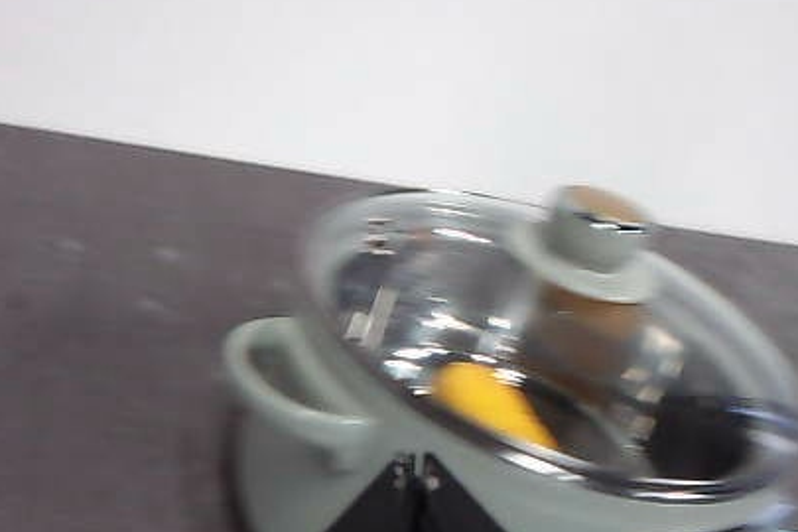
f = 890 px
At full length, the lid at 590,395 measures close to 9.0 in.
